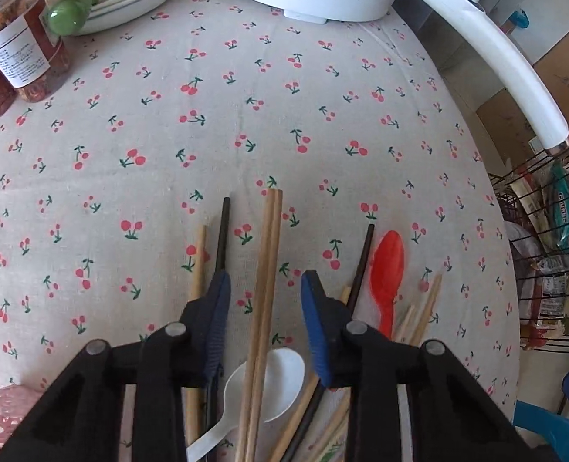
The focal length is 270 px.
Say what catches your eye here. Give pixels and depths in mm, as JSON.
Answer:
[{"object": "red spoon", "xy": [385, 269], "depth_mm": 159}, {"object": "dark chopstick", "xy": [224, 230], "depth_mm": 147}, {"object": "white spoon", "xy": [276, 373], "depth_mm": 129}]

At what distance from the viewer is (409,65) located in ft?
0.714

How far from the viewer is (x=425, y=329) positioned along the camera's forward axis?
16.4 centimetres

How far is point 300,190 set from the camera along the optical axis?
16.4 cm

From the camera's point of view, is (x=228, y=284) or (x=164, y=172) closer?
(x=228, y=284)

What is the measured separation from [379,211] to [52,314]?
224 mm

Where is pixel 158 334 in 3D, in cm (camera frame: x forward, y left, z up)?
(7.3, 3.9, -3.3)

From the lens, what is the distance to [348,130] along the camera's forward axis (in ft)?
0.594

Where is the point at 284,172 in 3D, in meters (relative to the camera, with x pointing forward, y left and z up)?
(0.164, 0.000, 0.036)

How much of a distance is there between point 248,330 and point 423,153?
0.188 meters

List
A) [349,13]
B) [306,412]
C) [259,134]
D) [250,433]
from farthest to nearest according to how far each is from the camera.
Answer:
1. [349,13]
2. [259,134]
3. [306,412]
4. [250,433]

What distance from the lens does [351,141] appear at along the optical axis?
0.180m

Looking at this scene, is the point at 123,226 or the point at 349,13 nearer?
the point at 123,226

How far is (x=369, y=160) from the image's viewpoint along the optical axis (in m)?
0.180

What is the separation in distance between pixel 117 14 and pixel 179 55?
7.4 centimetres

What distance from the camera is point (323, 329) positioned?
8.5 centimetres

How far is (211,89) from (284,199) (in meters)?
0.094

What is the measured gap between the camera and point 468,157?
0.686ft
